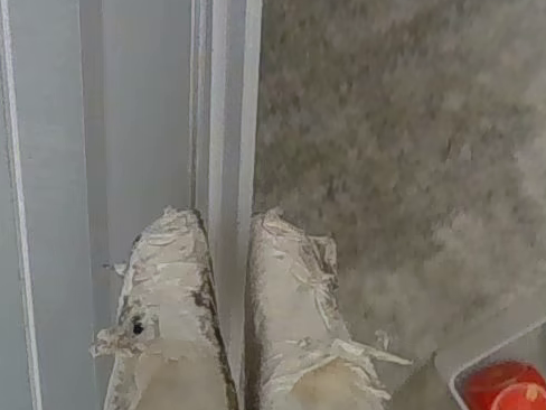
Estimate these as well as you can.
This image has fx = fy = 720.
What's the distance to the carpet at column 507, row 43 from the camera position?
1: 56 centimeters 2: 29 centimeters 3: 110 centimeters
Answer: 1
What's the distance to the spot at pixel column 284, row 171 from the camera position?
1: 111 centimeters 2: 55 centimeters
Answer: 2
What's the distance to the spot at pixel column 542, row 206 from the camera position?
1: 84 centimeters 2: 57 centimeters 3: 123 centimeters 4: 39 centimeters
Answer: 2
What's the distance to the spot at pixel column 512, row 162 from the camera position?
1: 445 centimeters 2: 224 centimeters 3: 113 centimeters 4: 57 centimeters
Answer: 4
